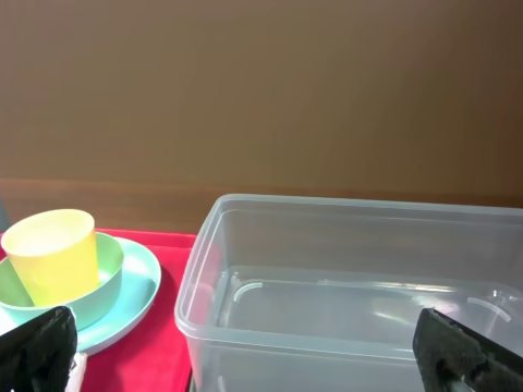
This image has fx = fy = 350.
<question>how far ahead along the gripper direction is the tub seen at x=378, y=284
Tell me briefly.</question>
<answer>Approximately 0.236 meters.</answer>
<question>Does the cup seen at x=52, y=252 lie on the left-hand or right-hand side of the gripper? Tell me briefly.</question>
<answer>The cup seen at x=52, y=252? left.</answer>
<question>How far forward along the gripper's pointing direction does the cup seen at x=52, y=252 sit relative to the gripper's fingertips? Tell me briefly.</question>
<answer>0.163 meters along the approach axis.</answer>
